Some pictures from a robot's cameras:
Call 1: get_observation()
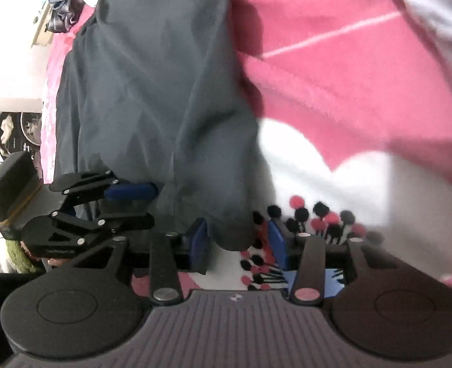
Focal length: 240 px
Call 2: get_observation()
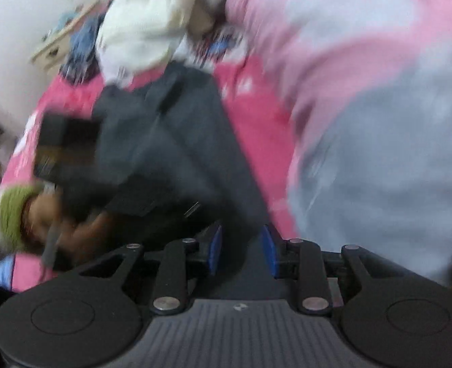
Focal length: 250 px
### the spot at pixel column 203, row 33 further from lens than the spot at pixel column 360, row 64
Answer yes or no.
yes

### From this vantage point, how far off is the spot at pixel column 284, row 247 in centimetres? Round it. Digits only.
10

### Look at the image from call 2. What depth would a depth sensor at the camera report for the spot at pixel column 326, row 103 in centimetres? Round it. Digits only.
19

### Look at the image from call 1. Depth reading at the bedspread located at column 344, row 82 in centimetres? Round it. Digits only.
14

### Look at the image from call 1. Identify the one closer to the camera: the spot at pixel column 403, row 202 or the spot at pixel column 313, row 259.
spot at pixel column 313, row 259

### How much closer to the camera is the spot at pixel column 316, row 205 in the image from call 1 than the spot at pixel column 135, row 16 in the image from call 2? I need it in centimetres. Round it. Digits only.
33

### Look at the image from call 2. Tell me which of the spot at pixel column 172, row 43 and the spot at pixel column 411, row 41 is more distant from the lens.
spot at pixel column 172, row 43

